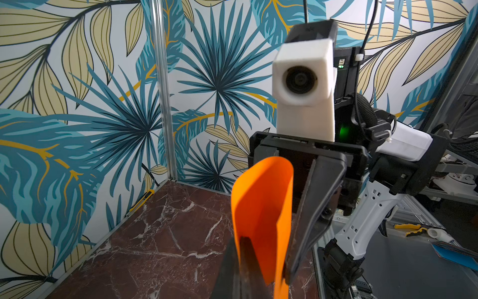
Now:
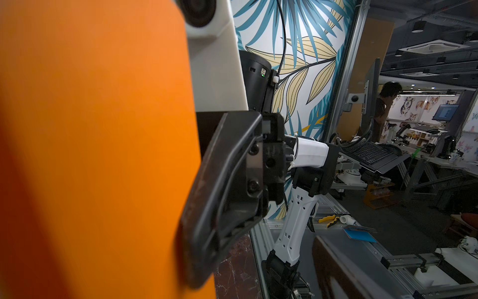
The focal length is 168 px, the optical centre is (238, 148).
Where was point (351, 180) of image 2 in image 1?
[457, 188]
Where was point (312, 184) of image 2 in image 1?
[397, 181]
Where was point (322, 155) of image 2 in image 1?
[420, 147]
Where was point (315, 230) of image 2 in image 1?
[388, 234]
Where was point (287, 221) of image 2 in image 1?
[356, 214]
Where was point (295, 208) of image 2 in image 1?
[369, 203]
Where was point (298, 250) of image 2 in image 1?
[364, 246]
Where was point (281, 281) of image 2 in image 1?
[340, 270]
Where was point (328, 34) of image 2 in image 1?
out of view
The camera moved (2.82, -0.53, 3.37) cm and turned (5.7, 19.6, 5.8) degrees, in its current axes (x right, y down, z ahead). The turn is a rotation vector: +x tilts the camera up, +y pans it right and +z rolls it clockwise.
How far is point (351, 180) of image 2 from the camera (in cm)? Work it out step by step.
Same point in image 1: (457, 188)
Lens distortion: small
Without the rotation = (457, 188) rotated by (-5.7, -19.6, -5.8) degrees = (352, 178)
Parallax in y = 178 - 180 = -2 px, too small to triangulate
Depth by eye ~ 124.3 cm
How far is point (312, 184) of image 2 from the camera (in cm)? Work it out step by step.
Same point in image 1: (397, 181)
Lens distortion: small
Without the rotation = (397, 181) rotated by (-5.7, -19.6, -5.8) degrees = (316, 179)
Parallax in y = 179 - 184 = -5 px, too small to triangulate
Depth by eye ~ 42.2 cm
